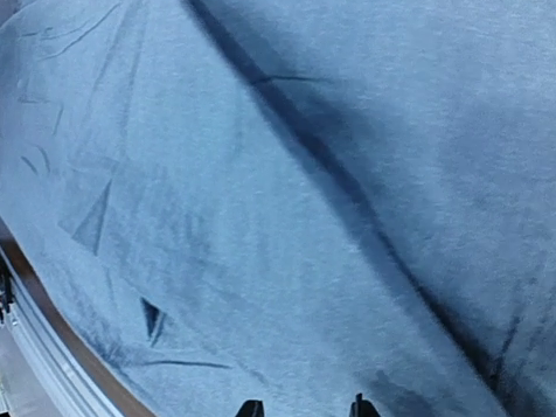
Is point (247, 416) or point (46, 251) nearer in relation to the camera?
point (247, 416)

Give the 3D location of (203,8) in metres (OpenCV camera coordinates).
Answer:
(-0.032, -0.084, 0.151)

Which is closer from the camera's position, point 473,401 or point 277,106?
point 473,401

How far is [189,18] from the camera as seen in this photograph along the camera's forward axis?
5.83 inches

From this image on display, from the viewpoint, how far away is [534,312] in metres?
0.08

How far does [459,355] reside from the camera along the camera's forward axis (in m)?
0.10

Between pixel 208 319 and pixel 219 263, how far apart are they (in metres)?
0.02

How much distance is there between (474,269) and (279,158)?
0.220 feet

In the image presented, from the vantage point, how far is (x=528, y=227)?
8.4 cm

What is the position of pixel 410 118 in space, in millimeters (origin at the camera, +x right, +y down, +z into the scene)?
(36, -25, 103)

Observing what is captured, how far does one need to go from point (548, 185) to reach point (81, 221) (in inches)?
9.37

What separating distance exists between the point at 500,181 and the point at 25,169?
0.37 meters

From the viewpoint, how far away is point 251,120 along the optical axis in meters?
0.13

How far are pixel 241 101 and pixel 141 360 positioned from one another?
0.528 ft

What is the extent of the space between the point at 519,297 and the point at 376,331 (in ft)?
0.14

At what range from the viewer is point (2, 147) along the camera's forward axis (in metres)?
0.37

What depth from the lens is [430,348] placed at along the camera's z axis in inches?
3.91

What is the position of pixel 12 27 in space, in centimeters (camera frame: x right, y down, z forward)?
(-29.7, -19.9, 34.0)

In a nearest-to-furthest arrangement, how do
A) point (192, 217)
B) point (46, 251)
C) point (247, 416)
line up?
point (247, 416) < point (192, 217) < point (46, 251)

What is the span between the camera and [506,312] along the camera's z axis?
89 millimetres

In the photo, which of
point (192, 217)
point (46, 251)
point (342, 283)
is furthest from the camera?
point (46, 251)

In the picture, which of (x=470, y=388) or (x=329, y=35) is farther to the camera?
(x=329, y=35)

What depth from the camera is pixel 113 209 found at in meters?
0.20
